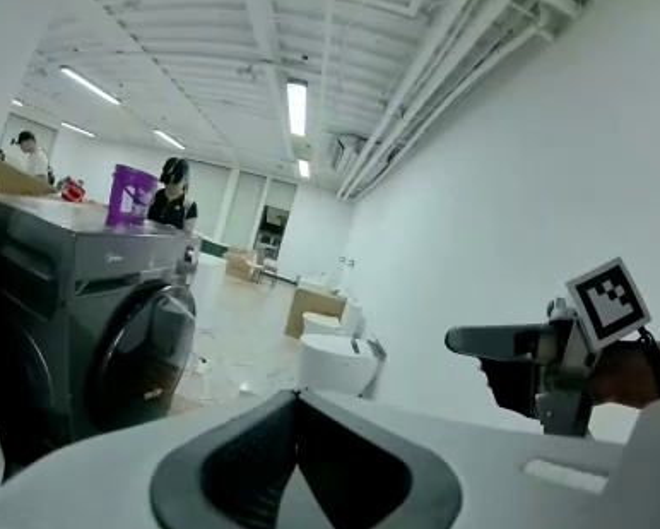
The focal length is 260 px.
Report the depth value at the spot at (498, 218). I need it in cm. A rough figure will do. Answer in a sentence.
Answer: The range from the camera to the spot at (498, 218) is 121 centimetres.
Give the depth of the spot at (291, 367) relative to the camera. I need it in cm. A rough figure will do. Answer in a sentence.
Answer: The spot at (291, 367) lies at roughly 239 centimetres from the camera.
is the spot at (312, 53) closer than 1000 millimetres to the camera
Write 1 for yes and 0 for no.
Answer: 0
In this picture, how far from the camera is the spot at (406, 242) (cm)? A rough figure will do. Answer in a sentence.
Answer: Seen from the camera, the spot at (406, 242) lies at a depth of 237 centimetres.
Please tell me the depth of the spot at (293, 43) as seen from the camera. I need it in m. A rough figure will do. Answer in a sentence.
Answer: The estimated depth of the spot at (293, 43) from the camera is 1.85 metres.
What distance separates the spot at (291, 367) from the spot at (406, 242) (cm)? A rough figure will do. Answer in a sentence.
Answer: The distance separating the spot at (291, 367) and the spot at (406, 242) is roughly 161 centimetres.
